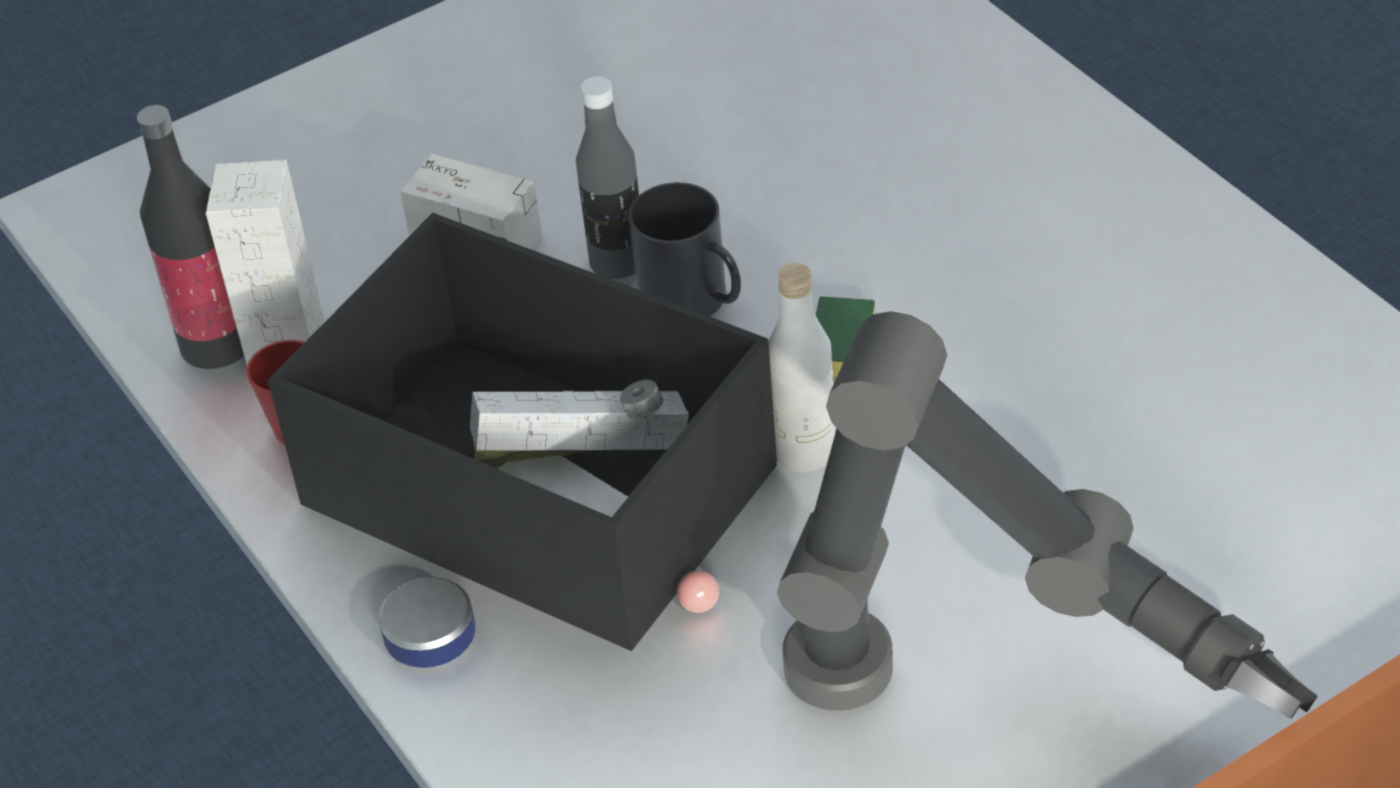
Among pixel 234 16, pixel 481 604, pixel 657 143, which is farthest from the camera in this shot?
pixel 234 16

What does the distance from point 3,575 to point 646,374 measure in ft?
4.491

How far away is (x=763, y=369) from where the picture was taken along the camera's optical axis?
2.406 meters

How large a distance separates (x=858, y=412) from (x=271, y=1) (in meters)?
2.607

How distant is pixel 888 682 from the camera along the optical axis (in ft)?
7.583

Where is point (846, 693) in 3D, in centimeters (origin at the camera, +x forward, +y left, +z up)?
(227.9, -12.8, -26.1)

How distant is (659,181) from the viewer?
2.817 meters

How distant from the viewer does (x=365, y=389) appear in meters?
2.536

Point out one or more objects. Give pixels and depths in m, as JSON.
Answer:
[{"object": "mug", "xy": [681, 247], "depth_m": 2.584}]

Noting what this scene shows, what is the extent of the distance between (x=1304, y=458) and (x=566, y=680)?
72.9 centimetres

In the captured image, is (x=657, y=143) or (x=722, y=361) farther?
(x=657, y=143)

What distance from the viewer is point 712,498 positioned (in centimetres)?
240.5

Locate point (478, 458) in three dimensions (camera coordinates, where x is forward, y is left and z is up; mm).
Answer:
(2477, 210, -61)

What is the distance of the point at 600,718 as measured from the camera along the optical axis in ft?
7.588

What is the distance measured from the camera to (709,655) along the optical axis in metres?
2.354

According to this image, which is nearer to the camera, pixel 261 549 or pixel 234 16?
pixel 261 549

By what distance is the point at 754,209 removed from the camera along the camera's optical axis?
2.775 metres

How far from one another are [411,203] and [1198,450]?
847 mm
